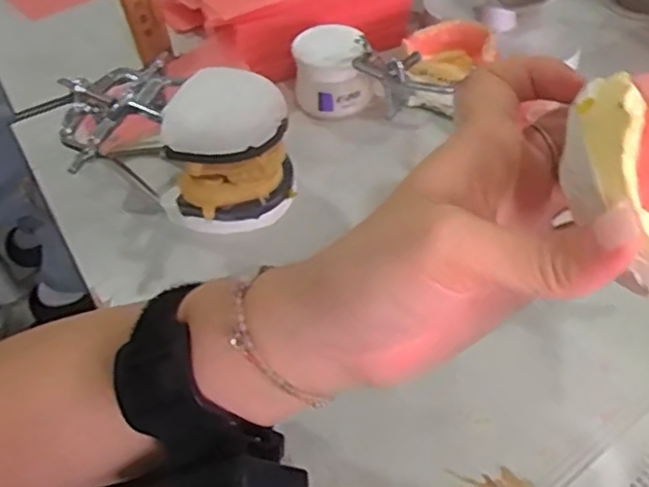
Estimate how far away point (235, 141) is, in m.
0.35
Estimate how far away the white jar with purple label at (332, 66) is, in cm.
46.1
